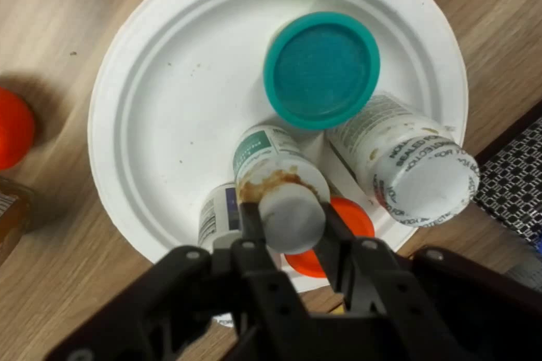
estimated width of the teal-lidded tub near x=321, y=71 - 5 centimeters.
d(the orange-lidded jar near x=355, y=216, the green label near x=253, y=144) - 7 centimeters.
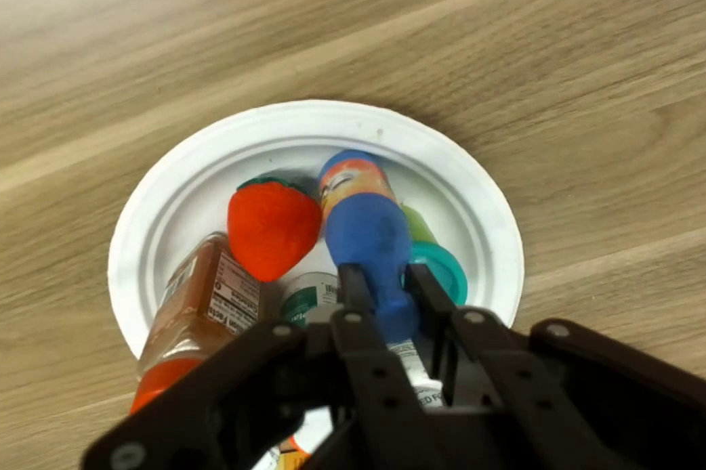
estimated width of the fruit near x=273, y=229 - 4 centimeters.
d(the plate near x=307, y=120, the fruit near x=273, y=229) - 5 centimeters.
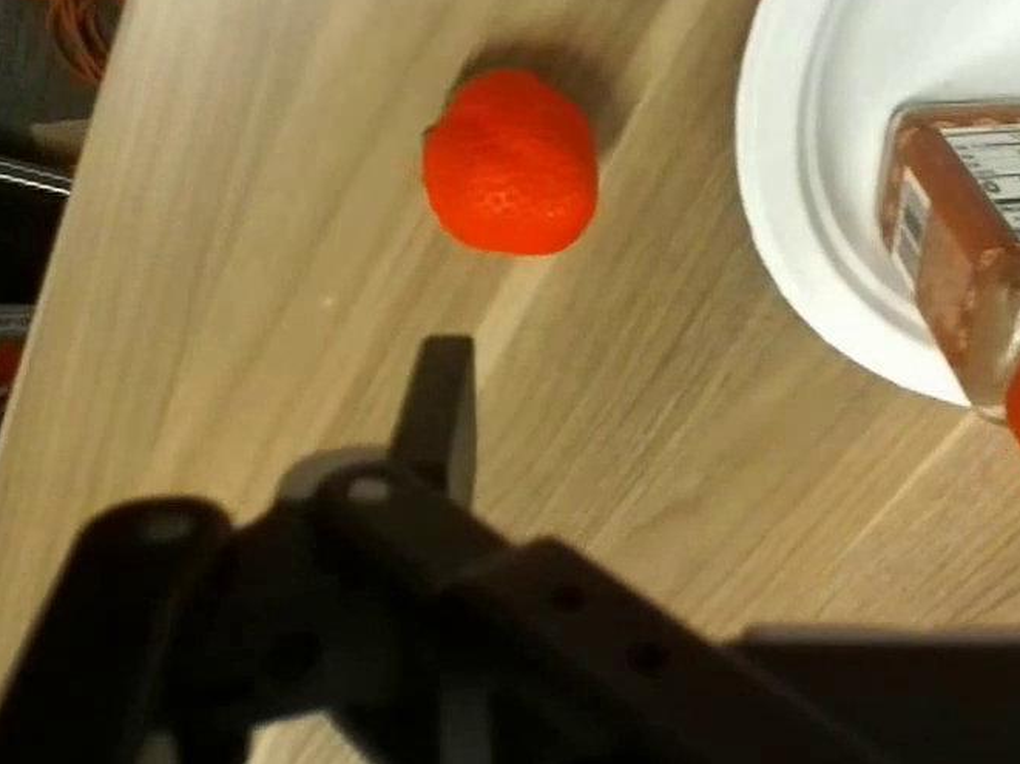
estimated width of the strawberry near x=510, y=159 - 4 centimeters.
